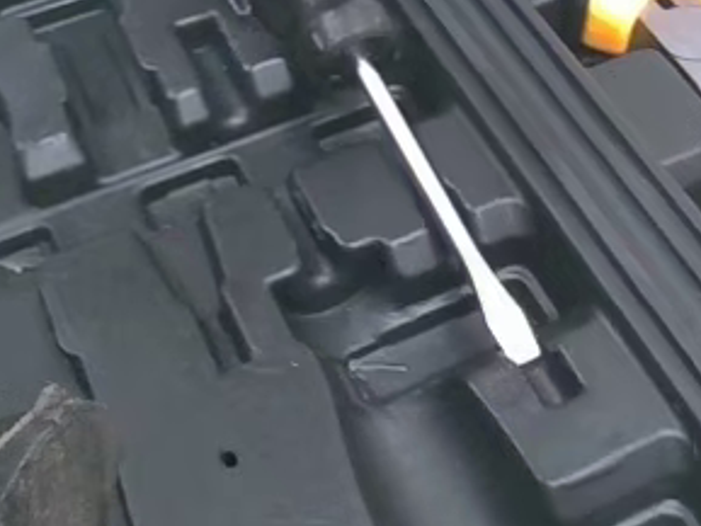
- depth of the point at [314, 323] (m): 0.19
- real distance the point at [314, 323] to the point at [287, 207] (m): 0.03
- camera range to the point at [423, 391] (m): 0.18
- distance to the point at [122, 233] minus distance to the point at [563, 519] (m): 0.04
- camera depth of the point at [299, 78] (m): 0.22
